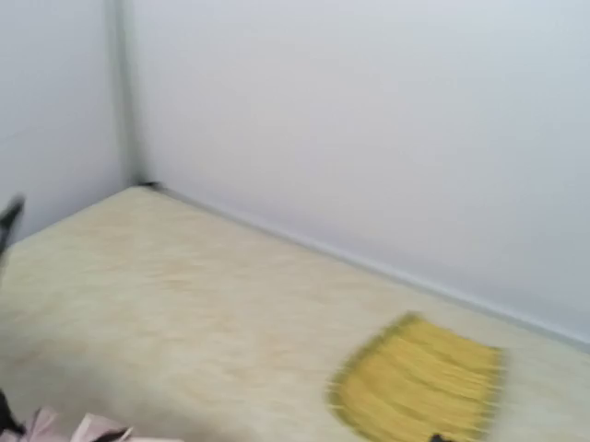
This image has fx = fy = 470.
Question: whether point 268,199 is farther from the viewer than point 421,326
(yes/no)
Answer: Yes.

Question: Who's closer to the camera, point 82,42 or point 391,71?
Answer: Point 391,71.

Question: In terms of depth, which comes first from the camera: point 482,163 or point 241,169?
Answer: Point 482,163.

